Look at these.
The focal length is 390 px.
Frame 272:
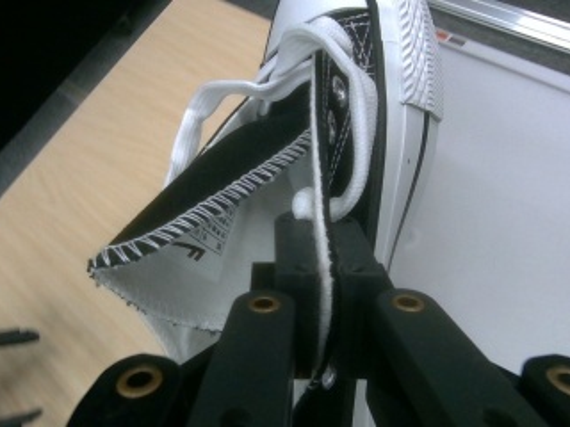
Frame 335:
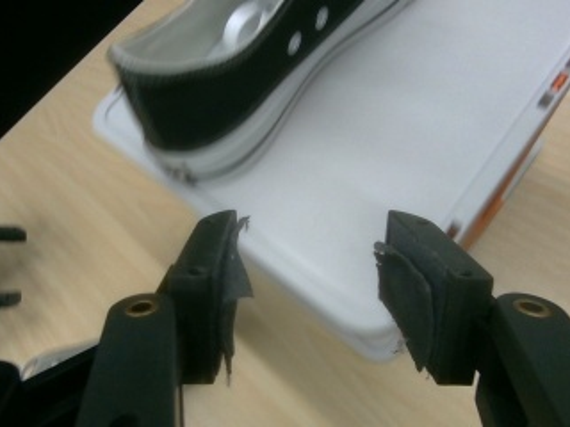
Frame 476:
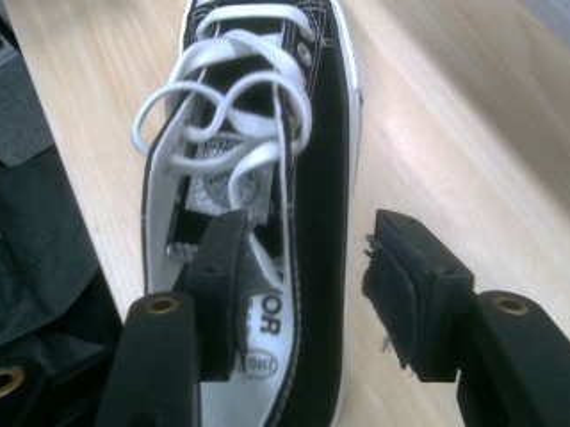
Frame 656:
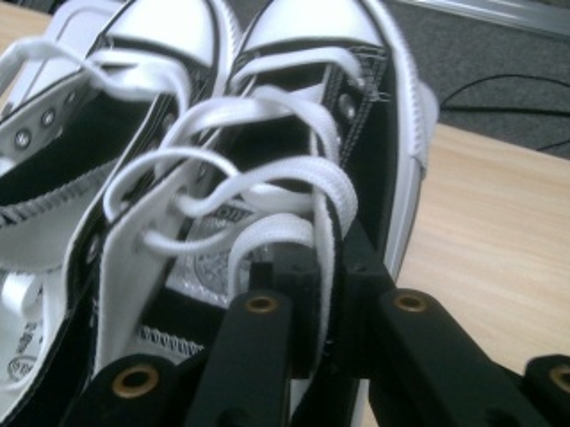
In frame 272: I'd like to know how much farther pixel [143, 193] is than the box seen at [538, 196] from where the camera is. About 93 mm.
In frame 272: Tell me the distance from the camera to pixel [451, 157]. About 388 mm.
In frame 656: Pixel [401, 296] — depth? About 75 mm.
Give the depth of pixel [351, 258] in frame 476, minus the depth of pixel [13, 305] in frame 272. -264 mm.
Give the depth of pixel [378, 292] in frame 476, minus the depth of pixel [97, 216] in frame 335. -345 mm.
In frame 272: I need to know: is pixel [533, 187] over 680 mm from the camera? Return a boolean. False
